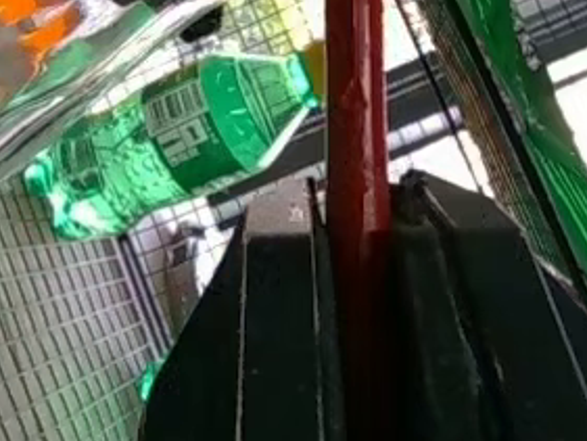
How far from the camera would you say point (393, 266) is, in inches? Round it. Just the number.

3

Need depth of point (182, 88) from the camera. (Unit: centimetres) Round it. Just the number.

37

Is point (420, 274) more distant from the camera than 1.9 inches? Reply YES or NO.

YES

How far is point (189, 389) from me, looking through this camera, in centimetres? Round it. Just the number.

7

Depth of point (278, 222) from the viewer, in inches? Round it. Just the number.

3

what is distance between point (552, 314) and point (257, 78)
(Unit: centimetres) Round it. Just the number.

31

